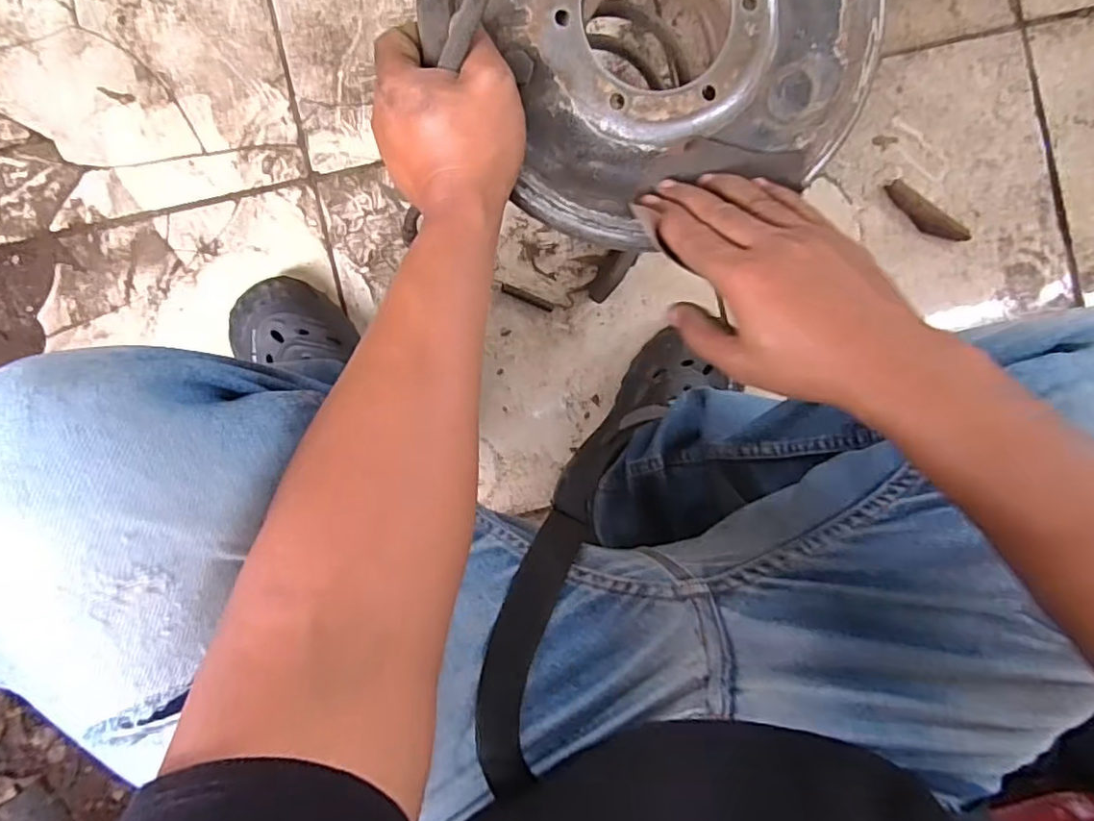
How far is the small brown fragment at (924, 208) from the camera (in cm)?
68.9
